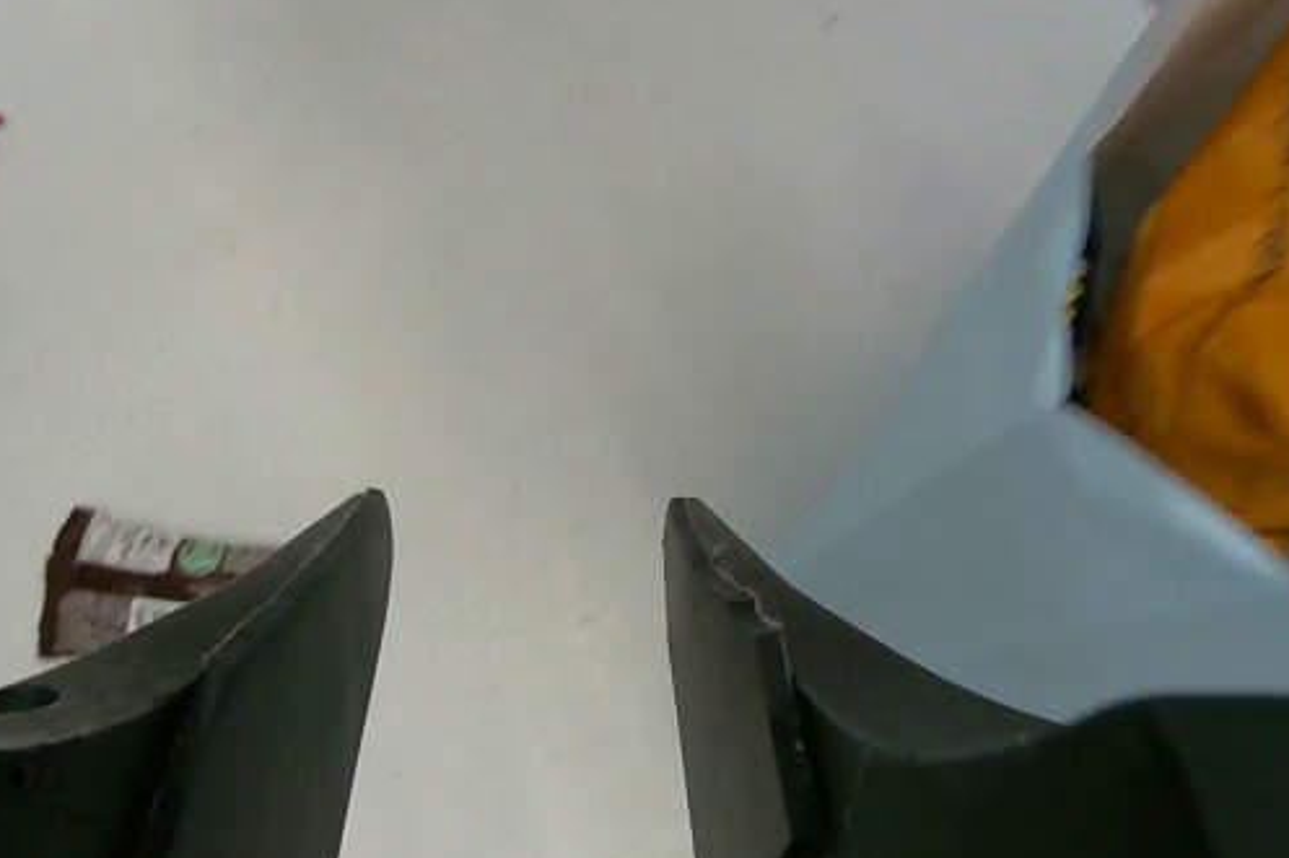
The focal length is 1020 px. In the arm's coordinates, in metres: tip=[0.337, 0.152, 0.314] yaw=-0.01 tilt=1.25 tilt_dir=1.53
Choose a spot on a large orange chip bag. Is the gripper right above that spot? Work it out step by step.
Large orange chip bag: at (1251, 327)
Spot straight below the gripper: (482, 695)
Error right in the picture ≈ 0.173 m
Error up in the picture ≈ 0.067 m
Picture right, in the arm's axes = (cos(yaw), sin(yaw)) = (cos(-0.01), sin(-0.01)) = (1.000, -0.010)
Picture up, in the arm's axes = (-sin(yaw), cos(yaw)) = (0.010, 1.000)
Move = error right × picture right + error up × picture up = 0.173 × (1.000, -0.010) + 0.067 × (0.010, 1.000) = (0.174, 0.065) m
Goal = tip + move = (0.337, 0.152) + (0.174, 0.065) = (0.511, 0.217) m
Distance to move = √(0.174² + 0.065²) = 0.186 m
Lined up (within 0.02 m)? 0.186 ≥ 0.02, so no
